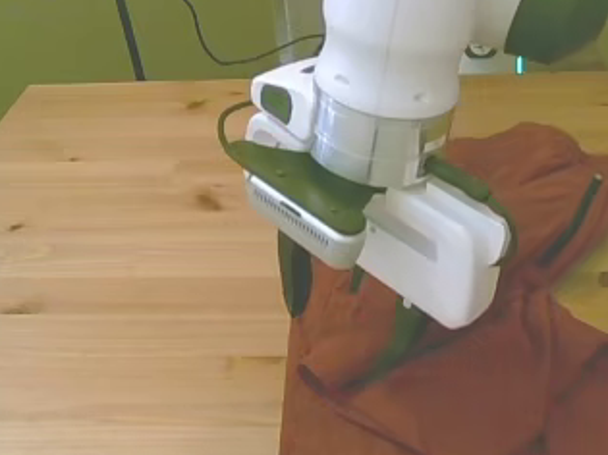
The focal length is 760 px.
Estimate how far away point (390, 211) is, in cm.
46.9
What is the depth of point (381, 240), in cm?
47.8
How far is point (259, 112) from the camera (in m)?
0.511
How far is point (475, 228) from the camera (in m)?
0.437
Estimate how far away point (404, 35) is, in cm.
39.7
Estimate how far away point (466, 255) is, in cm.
43.5
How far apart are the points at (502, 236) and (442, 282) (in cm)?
4.8
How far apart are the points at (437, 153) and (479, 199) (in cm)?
4.2
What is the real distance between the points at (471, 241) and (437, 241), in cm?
2.2
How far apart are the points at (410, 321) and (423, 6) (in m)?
0.221
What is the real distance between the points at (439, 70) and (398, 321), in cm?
17.9
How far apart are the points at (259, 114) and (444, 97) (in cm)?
14.0
